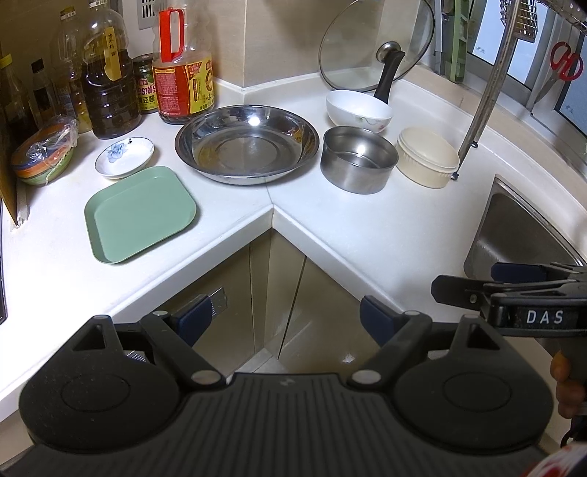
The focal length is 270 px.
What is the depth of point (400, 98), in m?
0.675
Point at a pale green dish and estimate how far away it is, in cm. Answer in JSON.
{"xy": [143, 209], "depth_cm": 31.9}
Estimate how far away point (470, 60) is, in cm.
56.5
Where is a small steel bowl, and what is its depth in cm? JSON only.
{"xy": [374, 159], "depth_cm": 41.6}
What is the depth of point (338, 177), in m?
0.369
